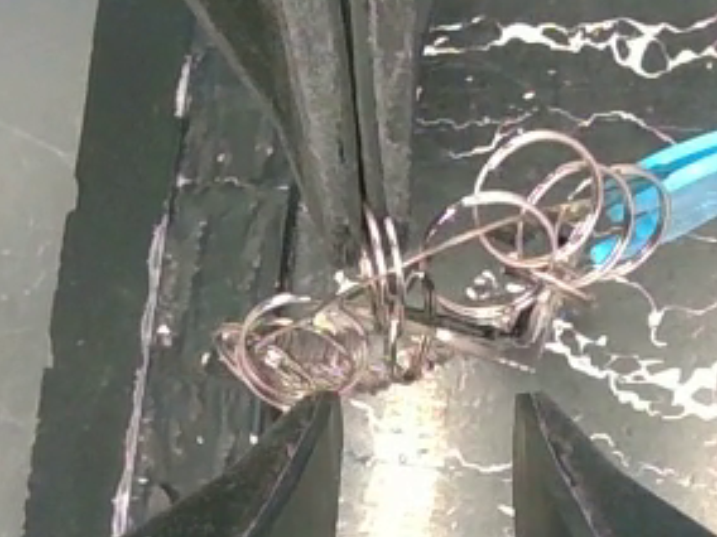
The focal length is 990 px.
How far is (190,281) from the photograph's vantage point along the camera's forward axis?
50.4cm

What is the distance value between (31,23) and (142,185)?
0.379ft

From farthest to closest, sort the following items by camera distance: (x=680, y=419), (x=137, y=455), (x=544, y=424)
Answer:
(x=137, y=455) > (x=680, y=419) > (x=544, y=424)

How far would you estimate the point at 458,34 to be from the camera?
0.481 meters

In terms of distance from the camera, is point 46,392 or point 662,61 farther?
point 46,392

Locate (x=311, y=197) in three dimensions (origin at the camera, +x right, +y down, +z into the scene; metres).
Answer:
(-0.007, -0.011, 0.154)

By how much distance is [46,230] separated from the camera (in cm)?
52.8

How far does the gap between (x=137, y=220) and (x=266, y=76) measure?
0.357 metres

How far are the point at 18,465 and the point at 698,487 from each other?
0.333m

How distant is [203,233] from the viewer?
50.6 cm

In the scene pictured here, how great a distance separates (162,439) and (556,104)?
25.1 cm

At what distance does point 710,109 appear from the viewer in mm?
443

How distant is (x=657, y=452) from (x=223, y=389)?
0.209 metres

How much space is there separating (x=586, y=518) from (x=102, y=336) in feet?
1.456

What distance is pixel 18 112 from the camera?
54.3 centimetres

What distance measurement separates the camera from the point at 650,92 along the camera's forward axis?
452mm

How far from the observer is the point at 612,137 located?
17.85 inches

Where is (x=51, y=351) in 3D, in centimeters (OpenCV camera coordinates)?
(-15.5, 4.3, 51.7)

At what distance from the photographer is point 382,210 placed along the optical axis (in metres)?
0.146

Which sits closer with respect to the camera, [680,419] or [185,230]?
[680,419]

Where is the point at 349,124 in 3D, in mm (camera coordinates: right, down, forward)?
(-1, -21, 144)

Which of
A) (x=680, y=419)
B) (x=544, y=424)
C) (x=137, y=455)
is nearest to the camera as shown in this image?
(x=544, y=424)
